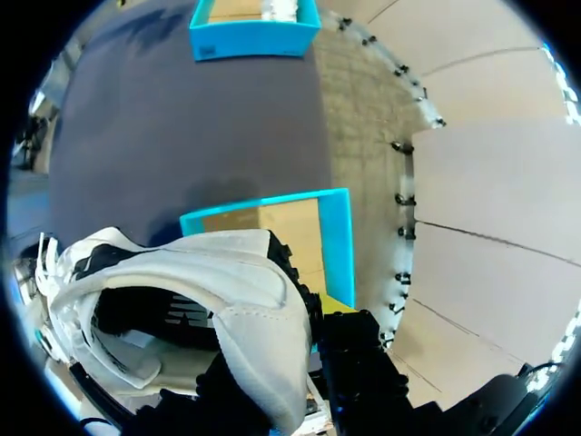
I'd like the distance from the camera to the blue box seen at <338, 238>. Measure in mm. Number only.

409

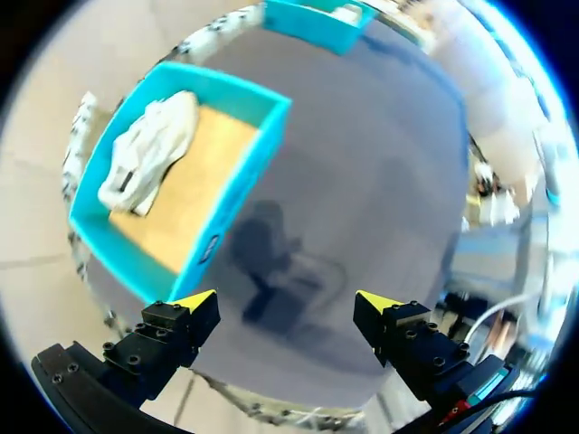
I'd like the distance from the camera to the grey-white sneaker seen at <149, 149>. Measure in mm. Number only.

261

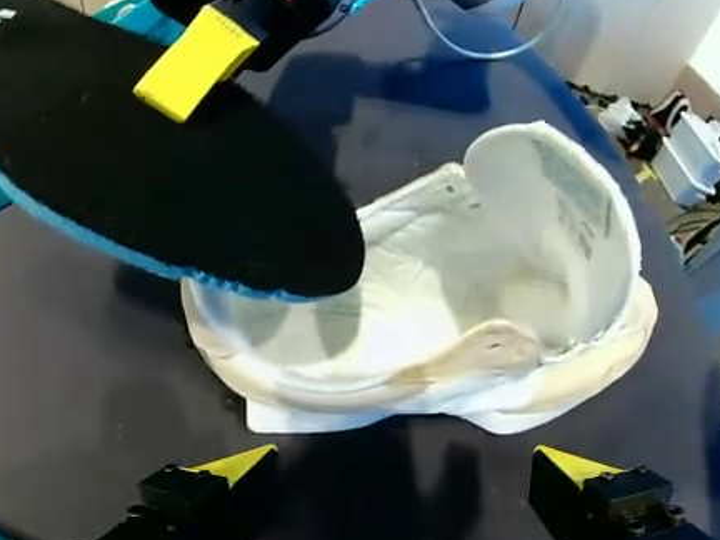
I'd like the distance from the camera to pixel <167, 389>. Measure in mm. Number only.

204

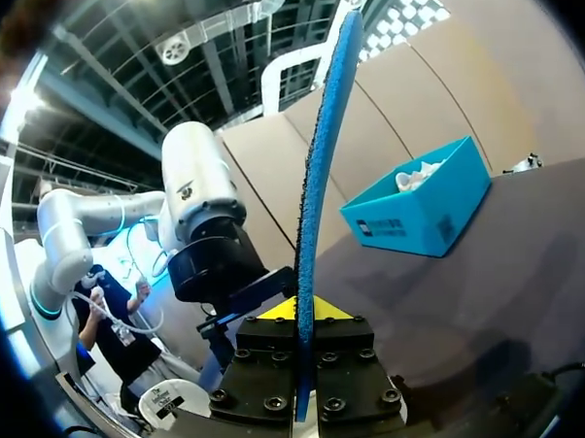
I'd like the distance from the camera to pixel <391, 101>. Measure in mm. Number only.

1596

